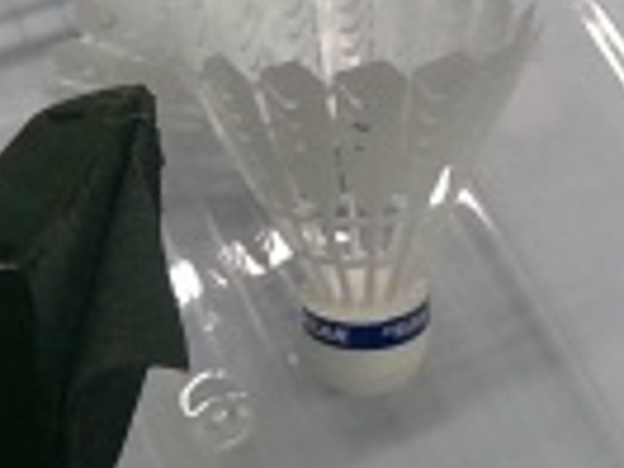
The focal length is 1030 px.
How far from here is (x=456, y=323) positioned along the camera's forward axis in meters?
0.23

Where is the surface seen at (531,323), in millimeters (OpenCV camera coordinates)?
(50, 20, 229)

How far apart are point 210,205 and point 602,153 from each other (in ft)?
0.32

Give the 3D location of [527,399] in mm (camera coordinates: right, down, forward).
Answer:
(47, 36, 222)

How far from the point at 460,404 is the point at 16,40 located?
0.14 metres

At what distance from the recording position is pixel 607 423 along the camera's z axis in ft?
0.72

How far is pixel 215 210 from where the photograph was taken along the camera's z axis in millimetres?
236

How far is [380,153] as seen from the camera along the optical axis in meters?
0.17

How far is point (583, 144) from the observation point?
0.817 ft

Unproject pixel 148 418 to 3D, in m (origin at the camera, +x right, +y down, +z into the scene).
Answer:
(-0.034, 0.038, 0.217)

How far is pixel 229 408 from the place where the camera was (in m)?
0.22

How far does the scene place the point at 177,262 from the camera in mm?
231

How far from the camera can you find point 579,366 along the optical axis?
0.741 ft

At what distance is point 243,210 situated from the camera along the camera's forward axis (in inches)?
9.32
